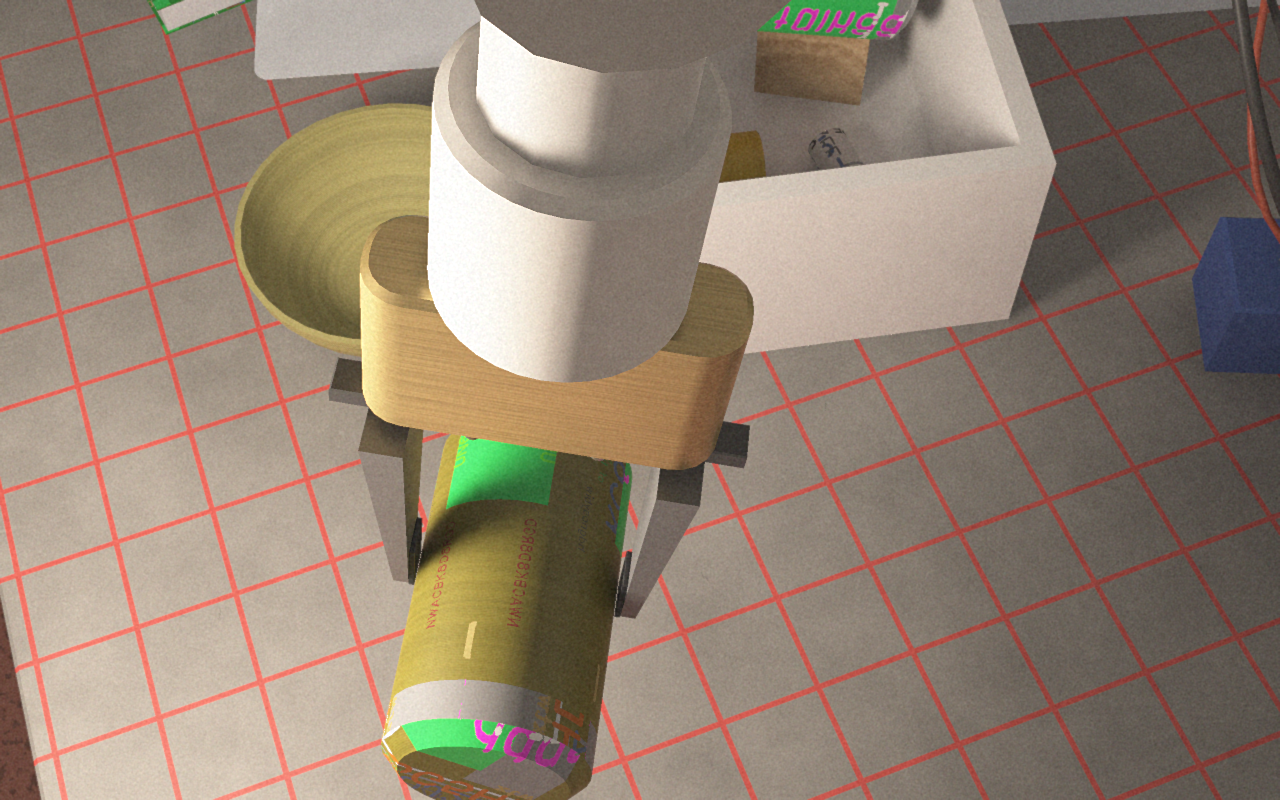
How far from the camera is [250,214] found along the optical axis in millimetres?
812

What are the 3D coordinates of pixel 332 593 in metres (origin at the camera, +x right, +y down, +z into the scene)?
(-0.138, 0.087, 0.756)

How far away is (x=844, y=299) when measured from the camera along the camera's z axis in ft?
2.592

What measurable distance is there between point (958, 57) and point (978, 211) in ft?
0.337

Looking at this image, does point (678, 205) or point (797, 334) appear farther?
point (797, 334)

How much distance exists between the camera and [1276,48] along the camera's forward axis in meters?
0.914

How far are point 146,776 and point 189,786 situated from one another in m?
0.019

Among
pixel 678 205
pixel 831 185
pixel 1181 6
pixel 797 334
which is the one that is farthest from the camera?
pixel 1181 6

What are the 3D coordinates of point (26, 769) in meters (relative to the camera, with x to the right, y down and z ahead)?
(-0.589, 0.355, 1.617)

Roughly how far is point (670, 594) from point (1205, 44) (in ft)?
1.435

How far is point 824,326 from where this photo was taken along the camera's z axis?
80.8cm

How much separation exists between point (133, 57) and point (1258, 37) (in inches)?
22.82

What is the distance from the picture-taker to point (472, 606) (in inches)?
19.91

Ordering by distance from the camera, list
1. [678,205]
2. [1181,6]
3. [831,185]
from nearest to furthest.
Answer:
[678,205], [831,185], [1181,6]

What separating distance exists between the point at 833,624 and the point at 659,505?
0.310m

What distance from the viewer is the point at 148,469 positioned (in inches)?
31.12

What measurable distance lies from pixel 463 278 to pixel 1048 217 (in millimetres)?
550

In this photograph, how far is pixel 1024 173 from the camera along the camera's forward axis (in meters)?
0.726

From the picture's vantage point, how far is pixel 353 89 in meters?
0.909

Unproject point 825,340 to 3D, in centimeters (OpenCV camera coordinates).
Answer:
(9.0, -2.9, 81.8)

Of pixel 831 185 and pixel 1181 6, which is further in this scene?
pixel 1181 6

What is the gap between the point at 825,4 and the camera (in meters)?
0.787
